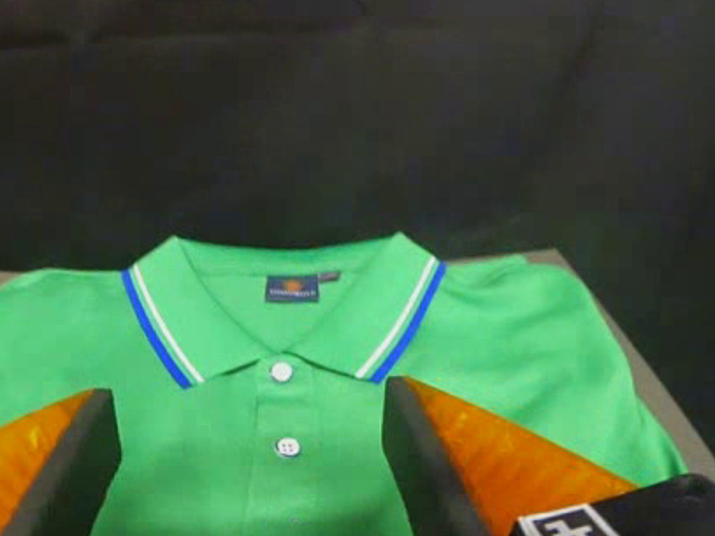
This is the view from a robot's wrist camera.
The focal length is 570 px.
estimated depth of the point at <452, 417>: 14 centimetres
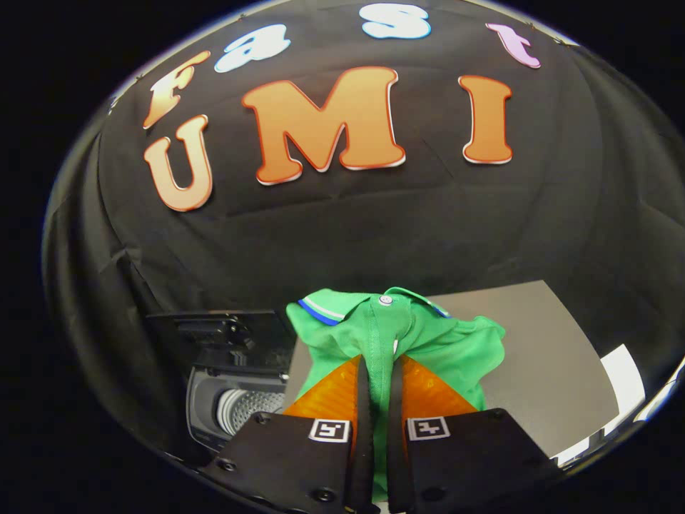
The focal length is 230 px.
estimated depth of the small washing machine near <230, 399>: 47 centimetres
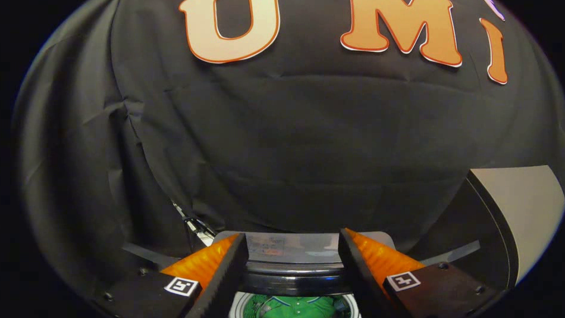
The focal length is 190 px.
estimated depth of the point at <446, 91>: 36 centimetres
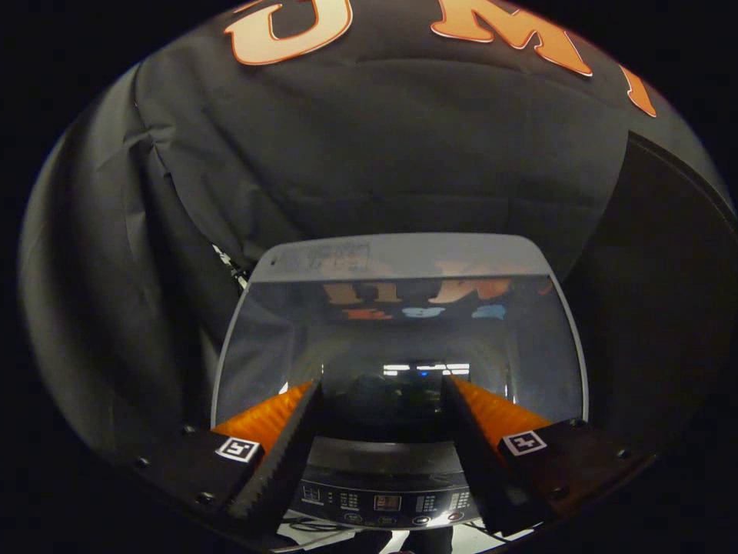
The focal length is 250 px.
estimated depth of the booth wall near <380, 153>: 44 centimetres
